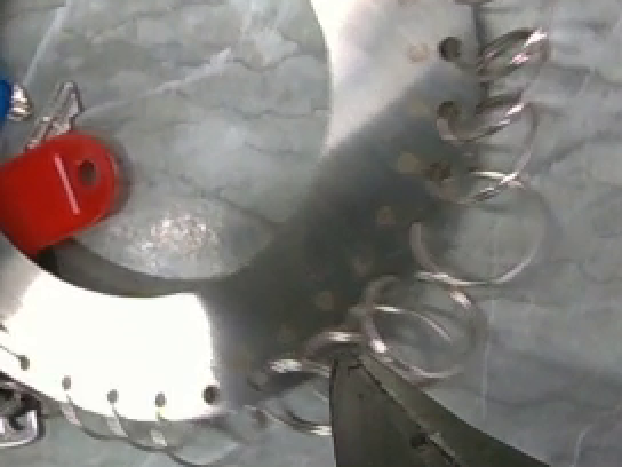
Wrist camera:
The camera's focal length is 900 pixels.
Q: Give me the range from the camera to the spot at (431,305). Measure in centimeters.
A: It's roughly 18.6 centimeters from the lens.
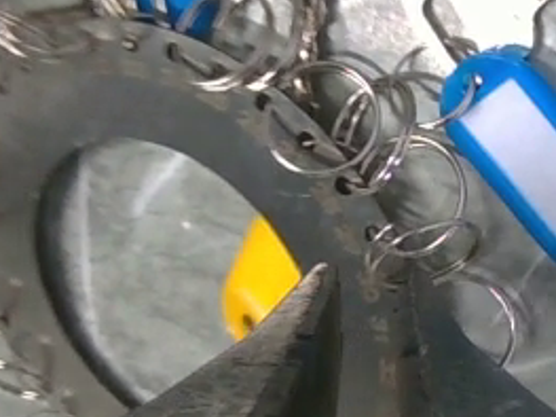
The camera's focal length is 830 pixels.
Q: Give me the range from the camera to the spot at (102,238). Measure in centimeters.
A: It's roughly 22.3 centimeters from the lens.
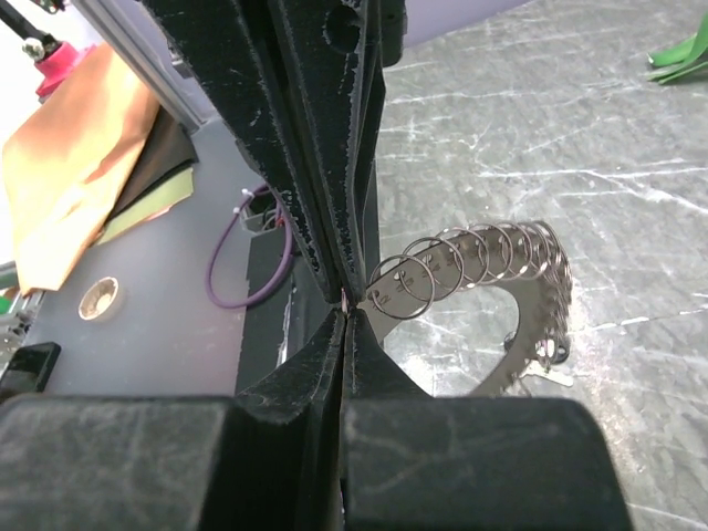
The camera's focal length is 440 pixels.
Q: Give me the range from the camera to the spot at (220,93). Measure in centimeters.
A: It's roughly 9.7 centimeters from the lens.
